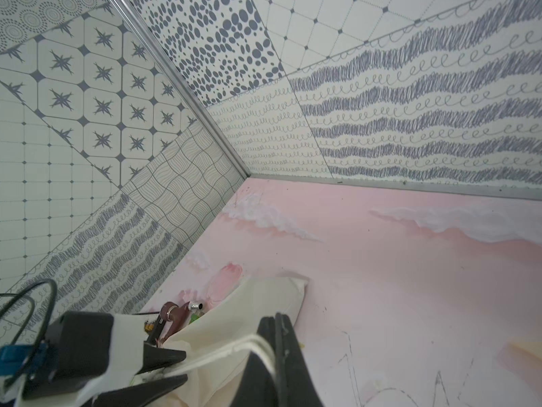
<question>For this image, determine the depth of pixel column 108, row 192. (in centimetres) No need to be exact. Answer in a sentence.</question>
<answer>The distance between the lens and pixel column 108, row 192 is 63 cm.</answer>
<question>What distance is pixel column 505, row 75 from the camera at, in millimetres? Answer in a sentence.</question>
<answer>Seen from the camera, pixel column 505, row 75 lies at a depth of 277 mm.</answer>
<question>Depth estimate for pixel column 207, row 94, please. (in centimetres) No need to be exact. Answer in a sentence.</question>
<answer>From the viewpoint of this photo, pixel column 207, row 94 is 69 cm away.</answer>
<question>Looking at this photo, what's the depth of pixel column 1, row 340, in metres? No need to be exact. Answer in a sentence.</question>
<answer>The camera sees pixel column 1, row 340 at a depth of 0.53 m.</answer>
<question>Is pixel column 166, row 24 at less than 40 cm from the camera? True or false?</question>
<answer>False</answer>
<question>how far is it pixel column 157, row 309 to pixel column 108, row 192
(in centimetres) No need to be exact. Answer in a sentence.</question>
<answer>The 3D distance between pixel column 157, row 309 and pixel column 108, row 192 comes to 33 cm.</answer>
